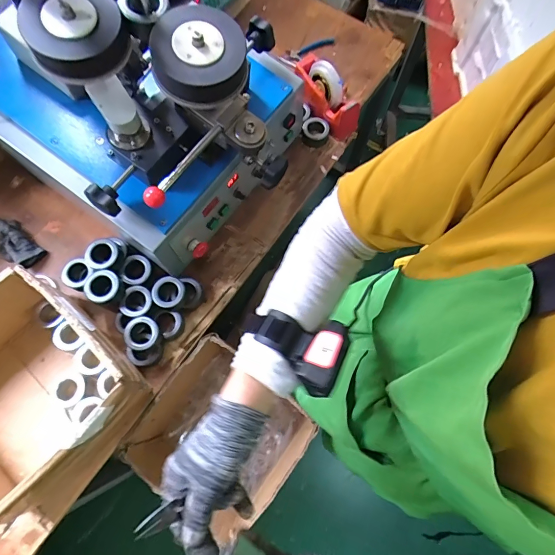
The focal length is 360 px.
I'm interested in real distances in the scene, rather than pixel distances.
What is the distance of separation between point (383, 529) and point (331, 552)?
0.657ft

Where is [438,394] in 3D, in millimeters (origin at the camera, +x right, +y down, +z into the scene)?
(115, 84, 263)

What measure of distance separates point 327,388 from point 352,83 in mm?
925

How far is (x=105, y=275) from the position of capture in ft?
2.364

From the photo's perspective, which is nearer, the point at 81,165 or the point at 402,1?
the point at 81,165

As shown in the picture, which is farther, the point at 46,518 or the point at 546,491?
the point at 46,518

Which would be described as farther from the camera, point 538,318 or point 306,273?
point 306,273

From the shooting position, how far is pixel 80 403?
706mm

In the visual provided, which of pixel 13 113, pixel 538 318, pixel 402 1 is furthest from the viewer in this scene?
pixel 402 1

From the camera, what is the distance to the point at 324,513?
1.284 m

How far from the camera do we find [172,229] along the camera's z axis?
67.4cm

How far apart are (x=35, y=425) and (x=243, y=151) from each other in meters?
0.671

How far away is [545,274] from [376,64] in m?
0.998

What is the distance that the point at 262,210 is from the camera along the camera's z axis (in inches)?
34.47

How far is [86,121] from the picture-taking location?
683mm

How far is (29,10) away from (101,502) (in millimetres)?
1461

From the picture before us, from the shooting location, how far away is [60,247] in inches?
32.87

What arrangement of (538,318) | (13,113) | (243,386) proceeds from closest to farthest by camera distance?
(538,318) < (243,386) < (13,113)

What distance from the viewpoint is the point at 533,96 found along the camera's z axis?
194 millimetres

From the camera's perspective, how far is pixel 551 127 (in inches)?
7.50

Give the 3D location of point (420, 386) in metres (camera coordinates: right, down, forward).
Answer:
(0.109, 0.084, 0.283)

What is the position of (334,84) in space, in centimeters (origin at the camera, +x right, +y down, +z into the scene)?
(13.1, -44.6, 84.9)

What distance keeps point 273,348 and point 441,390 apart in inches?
5.53
